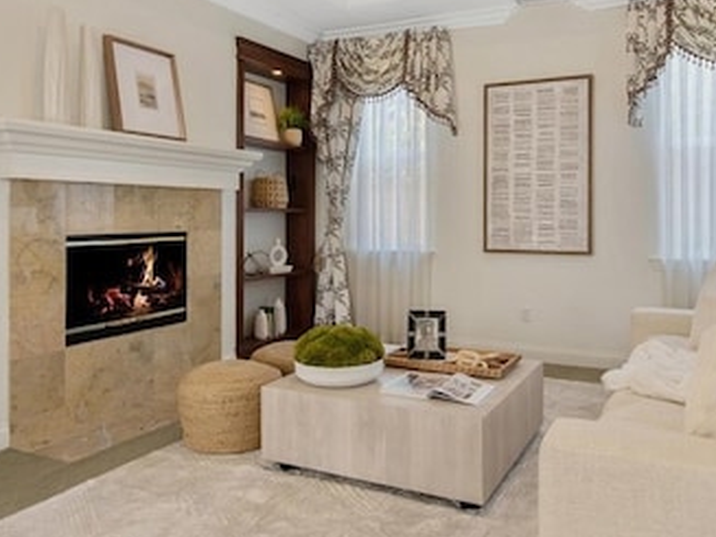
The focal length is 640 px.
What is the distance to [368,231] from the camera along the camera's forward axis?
5380mm

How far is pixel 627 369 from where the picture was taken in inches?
105

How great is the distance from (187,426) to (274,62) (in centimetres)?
295

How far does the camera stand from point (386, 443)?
256 centimetres

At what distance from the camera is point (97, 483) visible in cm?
276

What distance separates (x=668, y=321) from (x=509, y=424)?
124cm

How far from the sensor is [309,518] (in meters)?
2.41

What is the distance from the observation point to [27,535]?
7.64ft

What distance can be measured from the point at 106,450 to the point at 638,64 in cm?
394

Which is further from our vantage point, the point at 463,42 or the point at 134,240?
the point at 463,42

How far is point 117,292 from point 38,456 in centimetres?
94

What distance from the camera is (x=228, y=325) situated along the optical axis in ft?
14.8

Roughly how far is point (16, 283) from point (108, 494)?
1.16 metres

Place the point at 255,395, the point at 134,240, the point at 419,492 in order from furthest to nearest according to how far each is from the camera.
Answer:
the point at 134,240 > the point at 255,395 > the point at 419,492

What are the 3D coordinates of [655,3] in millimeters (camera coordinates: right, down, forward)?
(2000, -1779, 4097)

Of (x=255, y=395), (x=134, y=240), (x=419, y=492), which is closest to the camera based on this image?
(x=419, y=492)

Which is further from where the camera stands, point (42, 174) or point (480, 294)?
point (480, 294)

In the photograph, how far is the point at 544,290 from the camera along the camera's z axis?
4.76 m

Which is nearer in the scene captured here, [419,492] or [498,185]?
[419,492]

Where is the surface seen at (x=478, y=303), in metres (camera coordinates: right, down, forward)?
(0.95, 0.26, 5.04)

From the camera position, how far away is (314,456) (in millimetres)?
2724

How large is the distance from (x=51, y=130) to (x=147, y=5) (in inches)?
47.2

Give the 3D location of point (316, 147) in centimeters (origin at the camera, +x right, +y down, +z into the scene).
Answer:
(-34, -103, 541)
